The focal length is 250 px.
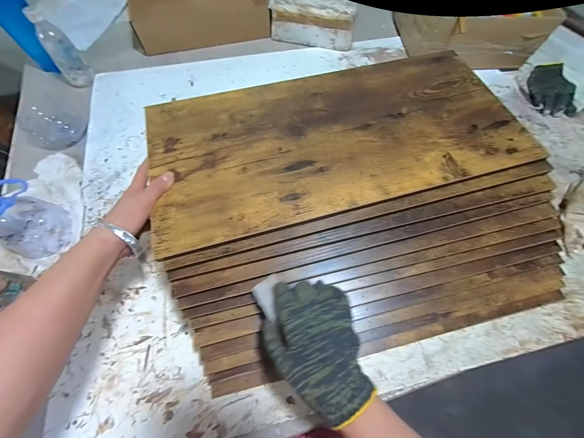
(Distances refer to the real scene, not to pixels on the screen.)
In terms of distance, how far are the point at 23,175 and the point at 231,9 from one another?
74.1 centimetres

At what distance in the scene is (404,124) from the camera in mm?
412

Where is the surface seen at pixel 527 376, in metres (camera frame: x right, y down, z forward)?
(0.966, 0.647, 1.050)

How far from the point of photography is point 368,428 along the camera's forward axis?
0.857 feet

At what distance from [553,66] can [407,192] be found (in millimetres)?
777

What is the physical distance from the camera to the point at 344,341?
0.27 meters

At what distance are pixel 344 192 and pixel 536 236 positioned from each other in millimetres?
330

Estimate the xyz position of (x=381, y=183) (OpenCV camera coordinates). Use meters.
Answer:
(0.128, -0.051, 0.363)

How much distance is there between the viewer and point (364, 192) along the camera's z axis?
356 millimetres

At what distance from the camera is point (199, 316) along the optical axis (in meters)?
0.35

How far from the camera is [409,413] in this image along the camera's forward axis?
1113 millimetres

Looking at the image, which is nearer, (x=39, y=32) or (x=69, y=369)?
(x=69, y=369)

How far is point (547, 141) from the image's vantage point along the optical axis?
59.6 cm

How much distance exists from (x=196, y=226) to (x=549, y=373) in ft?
5.01

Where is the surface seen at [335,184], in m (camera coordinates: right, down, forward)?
(0.063, -0.049, 0.360)

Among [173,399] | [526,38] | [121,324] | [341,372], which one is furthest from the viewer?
[526,38]

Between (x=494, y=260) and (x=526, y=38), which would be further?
(x=526, y=38)

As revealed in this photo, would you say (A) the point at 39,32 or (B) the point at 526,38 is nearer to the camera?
(A) the point at 39,32

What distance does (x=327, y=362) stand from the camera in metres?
0.26

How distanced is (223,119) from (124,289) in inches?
13.25

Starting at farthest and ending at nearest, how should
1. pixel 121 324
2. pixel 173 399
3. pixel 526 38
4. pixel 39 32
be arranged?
1. pixel 526 38
2. pixel 39 32
3. pixel 121 324
4. pixel 173 399

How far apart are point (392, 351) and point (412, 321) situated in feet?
0.19

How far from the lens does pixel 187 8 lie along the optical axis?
0.78 m
